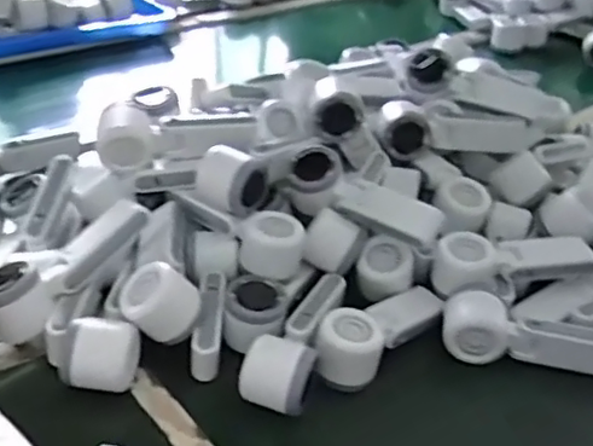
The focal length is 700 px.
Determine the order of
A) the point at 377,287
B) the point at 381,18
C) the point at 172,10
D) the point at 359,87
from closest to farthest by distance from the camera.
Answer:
the point at 377,287, the point at 359,87, the point at 172,10, the point at 381,18

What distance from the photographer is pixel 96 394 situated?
1.935 ft

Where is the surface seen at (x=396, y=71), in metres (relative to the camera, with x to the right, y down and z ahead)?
(0.133, -0.200, 0.933)

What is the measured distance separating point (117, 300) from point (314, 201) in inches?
8.98

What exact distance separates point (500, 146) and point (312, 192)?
0.949 ft

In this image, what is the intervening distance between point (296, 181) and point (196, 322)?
0.18m

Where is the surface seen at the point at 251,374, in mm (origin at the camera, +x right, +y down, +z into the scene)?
(-37, 125, 577)

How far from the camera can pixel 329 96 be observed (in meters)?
0.78

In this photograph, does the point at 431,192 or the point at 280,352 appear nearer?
the point at 280,352

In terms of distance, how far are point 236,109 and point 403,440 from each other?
491mm

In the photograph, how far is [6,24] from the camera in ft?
3.80

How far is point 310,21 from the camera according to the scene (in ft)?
6.27

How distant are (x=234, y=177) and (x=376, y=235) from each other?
0.16 metres

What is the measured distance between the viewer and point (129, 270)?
657mm

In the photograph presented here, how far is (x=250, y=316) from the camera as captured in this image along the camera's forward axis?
62.5cm

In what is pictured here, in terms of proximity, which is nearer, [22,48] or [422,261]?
[422,261]

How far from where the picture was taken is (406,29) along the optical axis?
1677 millimetres

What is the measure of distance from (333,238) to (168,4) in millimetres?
832

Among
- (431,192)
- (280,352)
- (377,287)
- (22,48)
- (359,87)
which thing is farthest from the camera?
(22,48)

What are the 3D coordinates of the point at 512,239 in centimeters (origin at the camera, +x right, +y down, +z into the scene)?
(23.9, 1.9, 77.8)

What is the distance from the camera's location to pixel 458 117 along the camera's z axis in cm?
84.8

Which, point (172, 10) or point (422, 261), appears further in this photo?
point (172, 10)

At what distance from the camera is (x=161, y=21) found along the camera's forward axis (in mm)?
1302
